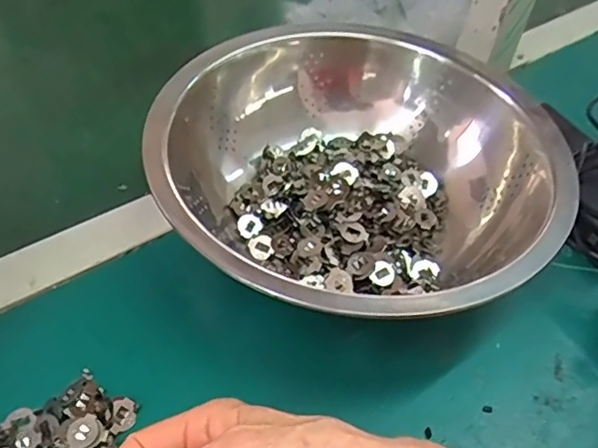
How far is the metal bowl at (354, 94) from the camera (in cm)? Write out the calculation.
Endpoints: (144, 172), (576, 172)
Real size ~ 28.9 cm
Size in the image = 576 - 144 = 432 px
Focal length ~ 570 px
Distance from the camera = focal length * real size / size in the image = 570 * 28.9 / 432 = 38.1 cm
